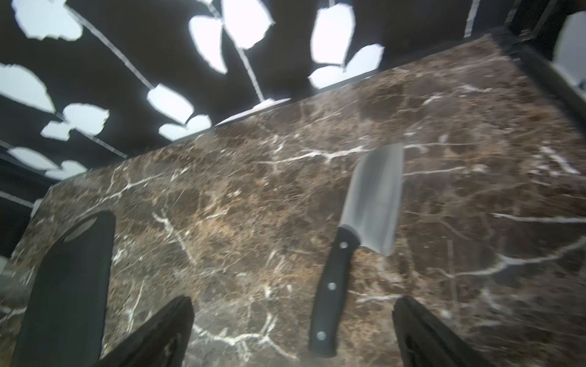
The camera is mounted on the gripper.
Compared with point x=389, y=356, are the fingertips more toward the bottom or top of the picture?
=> Top.
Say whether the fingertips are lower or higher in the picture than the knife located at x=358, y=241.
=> Lower.
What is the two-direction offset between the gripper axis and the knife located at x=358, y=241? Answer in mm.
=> 78 mm right / 71 mm down.
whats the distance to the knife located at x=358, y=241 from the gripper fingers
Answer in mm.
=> ~164 mm.
